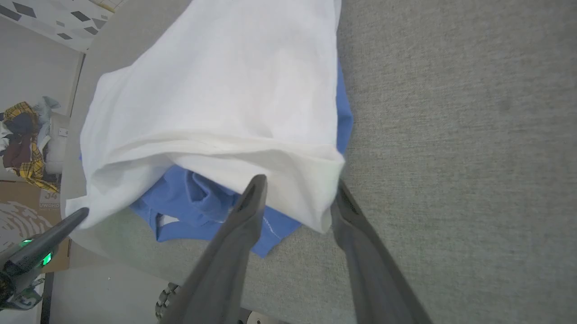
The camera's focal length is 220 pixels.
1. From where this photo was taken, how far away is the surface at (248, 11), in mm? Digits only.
161
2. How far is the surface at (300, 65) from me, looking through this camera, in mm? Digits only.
132
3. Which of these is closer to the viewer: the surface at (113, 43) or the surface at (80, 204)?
surface at (80, 204)
